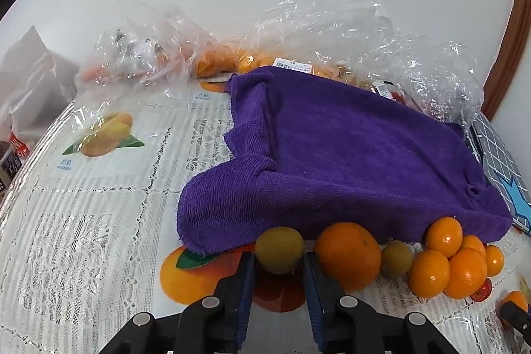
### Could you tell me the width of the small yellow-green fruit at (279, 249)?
0.026 m

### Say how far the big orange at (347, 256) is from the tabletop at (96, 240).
0.153 m

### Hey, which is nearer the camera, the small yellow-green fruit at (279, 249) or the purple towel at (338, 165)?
the small yellow-green fruit

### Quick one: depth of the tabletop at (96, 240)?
0.111 m

